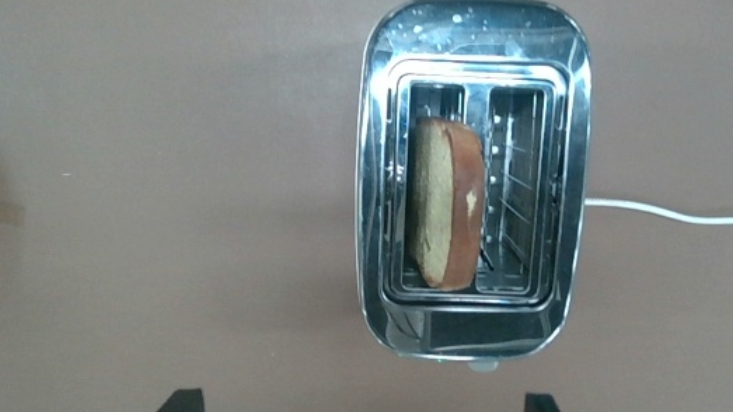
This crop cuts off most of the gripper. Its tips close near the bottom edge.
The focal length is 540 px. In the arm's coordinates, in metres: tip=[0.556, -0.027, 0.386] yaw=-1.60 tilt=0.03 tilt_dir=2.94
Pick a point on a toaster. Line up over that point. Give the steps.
Toaster: pixel (496, 65)
Spot straight below the gripper: (388, 251)
Offset right in the image ~ 0.070 m
Offset up in the image ~ 0.122 m
Image right, in the arm's axes = (cos(yaw), sin(yaw)) = (cos(-1.60), sin(-1.60)) = (-0.029, -1.000)
Image up, in the arm's axes = (-sin(yaw), cos(yaw)) = (1.000, -0.029)
Move = offset right * image right + offset up * image up = 0.070 * (-0.029, -1.000) + 0.122 * (1.000, -0.029) = (0.120, -0.074) m
New position = tip + move = (0.556, -0.027) + (0.120, -0.074) = (0.676, -0.101) m
Distance to move = sqrt(0.120**2 + (-0.074)**2) = 0.141 m
Lined up before moving (within 0.02 m)? 0.141 >= 0.02, so no
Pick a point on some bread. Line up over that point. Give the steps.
Bread: pixel (447, 188)
Spot straight below the gripper: (388, 251)
Offset right in the image ~ 0.037 m
Offset up in the image ~ 0.047 m
Image right, in the arm's axes = (cos(yaw), sin(yaw)) = (cos(-1.60), sin(-1.60)) = (-0.029, -1.000)
Image up, in the arm's axes = (-sin(yaw), cos(yaw)) = (1.000, -0.029)
Move = offset right * image right + offset up * image up = 0.037 * (-0.029, -1.000) + 0.047 * (1.000, -0.029) = (0.046, -0.038) m
New position = tip + move = (0.556, -0.027) + (0.046, -0.038) = (0.602, -0.065) m
Distance to move = sqrt(0.046**2 + (-0.038)**2) = 0.060 m
Lined up before moving (within 0.02 m)? 0.060 >= 0.02, so no
